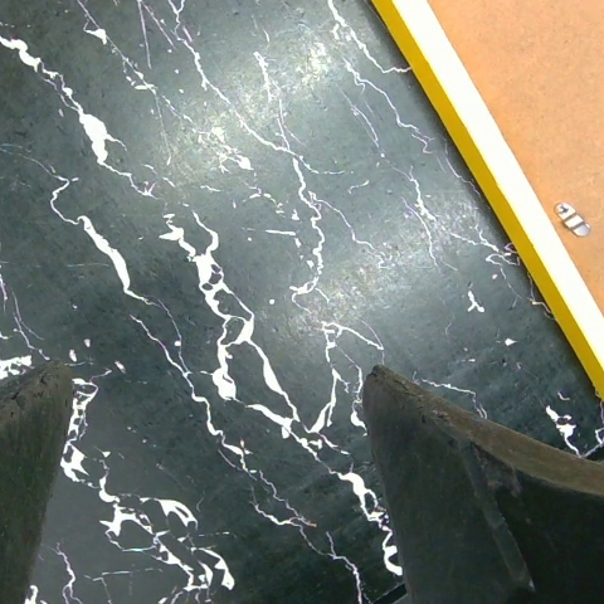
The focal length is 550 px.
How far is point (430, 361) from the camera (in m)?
0.34
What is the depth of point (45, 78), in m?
0.30
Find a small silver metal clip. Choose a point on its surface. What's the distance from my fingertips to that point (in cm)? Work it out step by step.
Where the fingertips would meet: at (215, 372), depth ~ 14.9 cm
Small silver metal clip: at (573, 220), depth ~ 30.6 cm
Ahead = object depth - fingertip depth = 30.6 - 14.9 = 15.7 cm
Right of the fingertips ~ 20.1 cm
Down from the fingertips ~ -6.7 cm
Distance = sqrt(ahead**2 + right**2 + down**2) = sqrt(15.7**2 + 20.1**2 + (-6.7)**2) = 26.4 cm
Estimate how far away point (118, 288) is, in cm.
31.8
